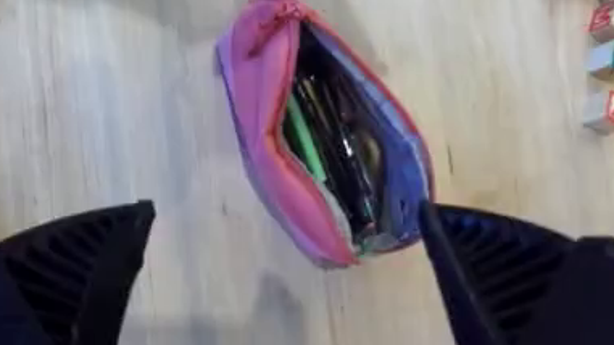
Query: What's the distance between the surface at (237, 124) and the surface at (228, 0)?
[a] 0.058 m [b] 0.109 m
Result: [b]
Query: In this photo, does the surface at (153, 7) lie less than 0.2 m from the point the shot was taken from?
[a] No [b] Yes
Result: [a]
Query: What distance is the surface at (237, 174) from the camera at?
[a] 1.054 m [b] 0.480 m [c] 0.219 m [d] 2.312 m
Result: [b]
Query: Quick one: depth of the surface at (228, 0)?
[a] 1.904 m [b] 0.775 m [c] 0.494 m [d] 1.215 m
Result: [c]
